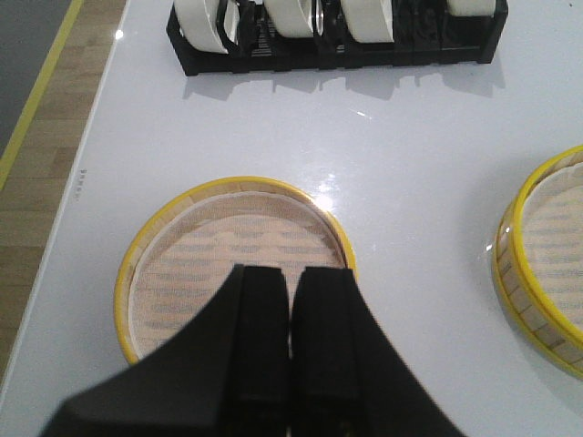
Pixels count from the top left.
What is the distance between pixel x=386, y=173 and pixel x=405, y=309, measured point to point in cm? Just the number.
=> 15.6
How far away from the viewer does pixel x=386, y=173 sit in cm? Just the number.
=> 50.8
Is pixel x=234, y=337 in excess of 5 cm from the lens?
=> yes
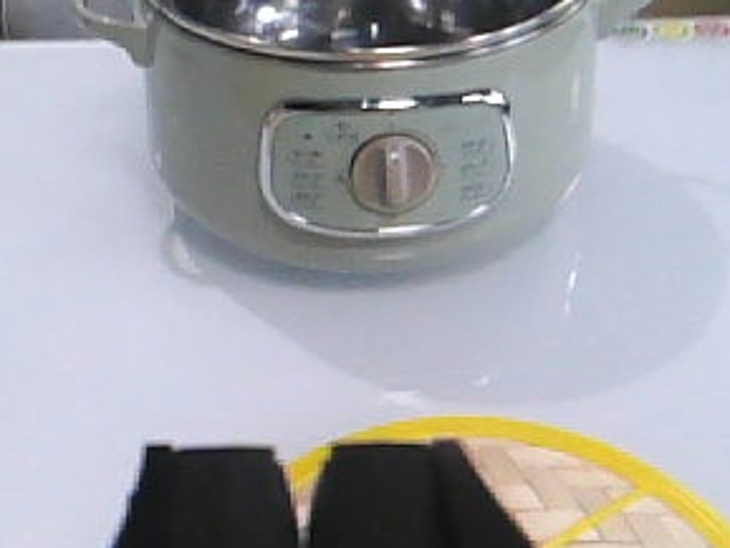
What is the distance between pixel x=476, y=324 and pixel x=82, y=390, measured point to point in cm? Just the number.
=> 19.6
How far away from the viewer does pixel x=119, y=122 sit in cm? Just the number.
=> 78.1
Is pixel x=640, y=357 in excess of 140 cm from the lens?
=> no
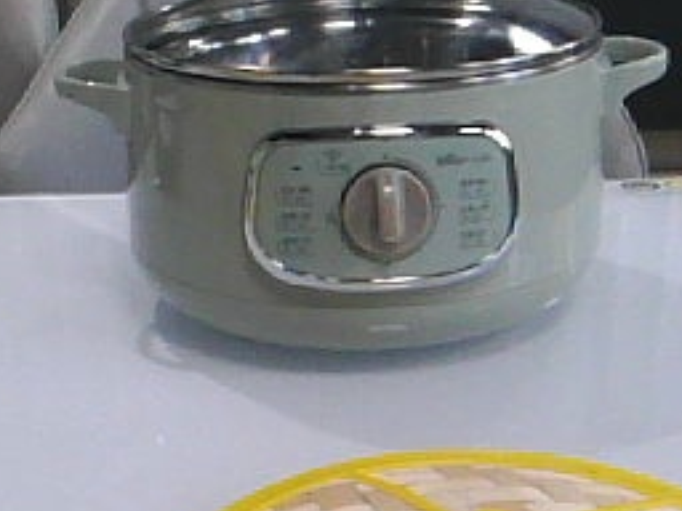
What is the distance between pixel x=318, y=419 and pixel x=584, y=472, measured point to point in cm? Just the number.
=> 13.5
How far away from the viewer does pixel x=342, y=352 sit in cm? Just the number.
=> 63.9
Is pixel x=211, y=129 in excess of 30 cm from the lens?
=> yes
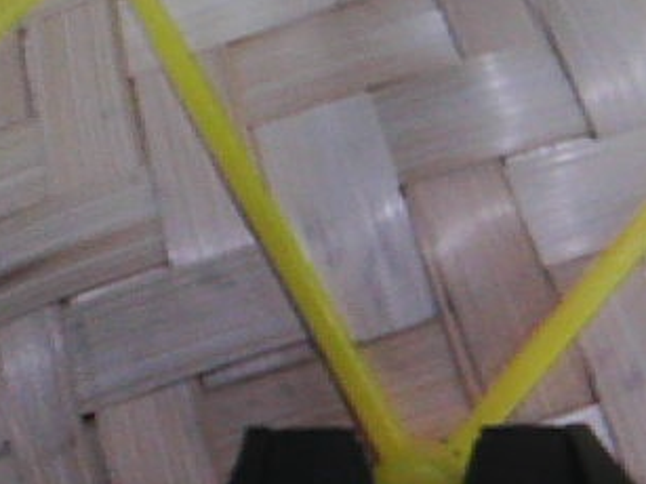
What is the distance between pixel x=384, y=327 and pixel x=602, y=377, measured point to point in cm? Just the number.
=> 3.0
How far away from the viewer does pixel x=384, y=327 sit in cm? Just the number.
=> 14.0
Is pixel x=596, y=405 in excess of 30 cm from the lens?
=> no
